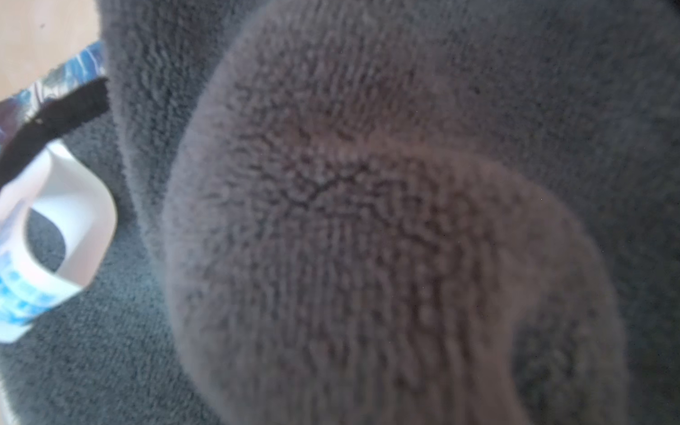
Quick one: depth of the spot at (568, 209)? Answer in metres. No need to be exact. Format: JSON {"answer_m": 0.07}
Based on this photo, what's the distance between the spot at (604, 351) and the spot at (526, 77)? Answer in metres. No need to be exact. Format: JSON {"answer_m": 0.06}
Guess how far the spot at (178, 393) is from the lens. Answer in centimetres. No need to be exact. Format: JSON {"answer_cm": 8}
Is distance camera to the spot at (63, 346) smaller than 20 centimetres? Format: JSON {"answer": true}
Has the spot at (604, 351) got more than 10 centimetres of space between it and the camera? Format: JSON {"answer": false}
